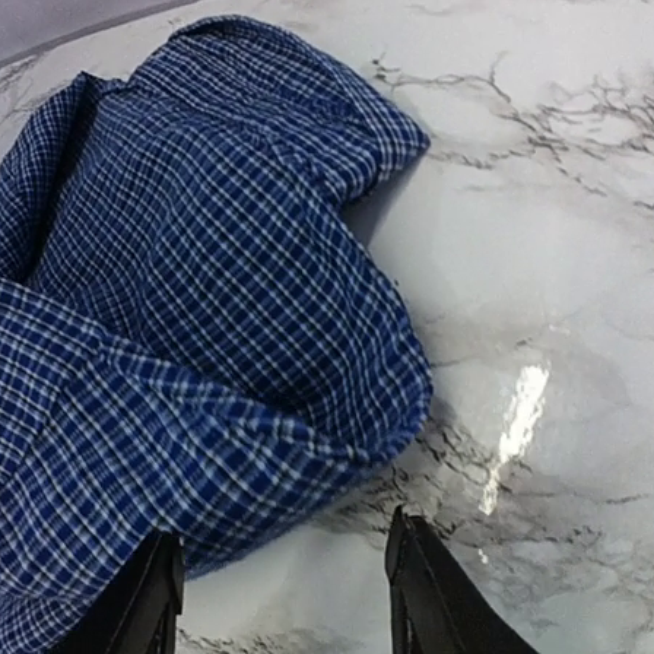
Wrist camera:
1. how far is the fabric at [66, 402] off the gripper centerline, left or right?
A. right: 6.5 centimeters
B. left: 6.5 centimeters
B
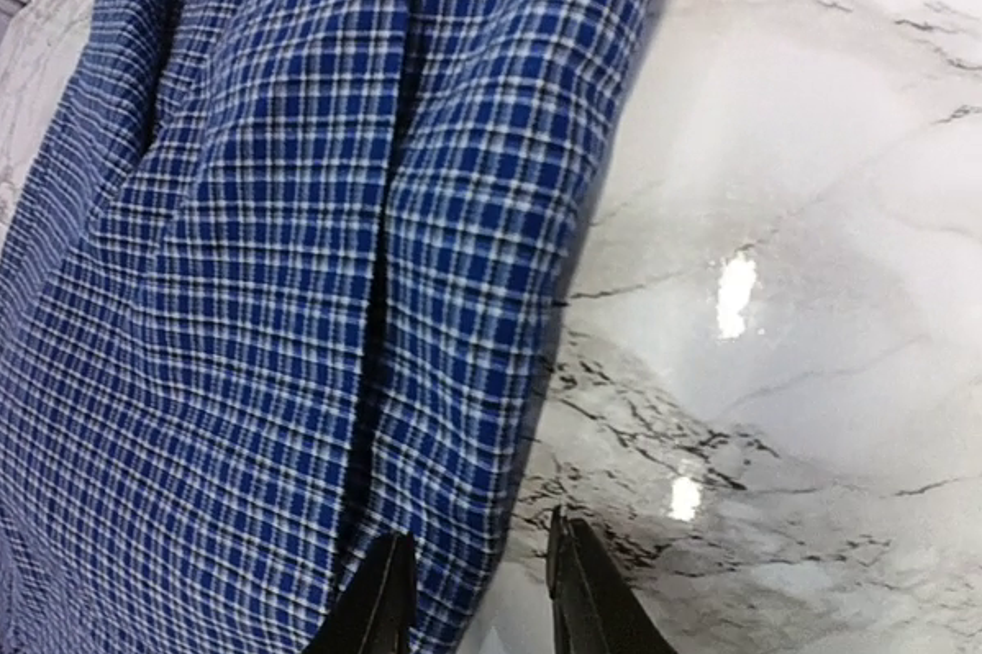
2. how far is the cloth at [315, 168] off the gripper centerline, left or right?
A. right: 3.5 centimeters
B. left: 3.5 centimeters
B
